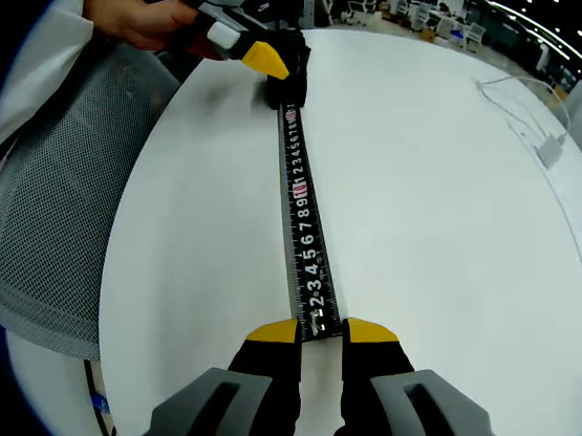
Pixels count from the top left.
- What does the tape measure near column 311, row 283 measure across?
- That'd be about 2.6 cm.
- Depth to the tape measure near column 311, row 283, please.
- Somewhere near 12.8 cm.
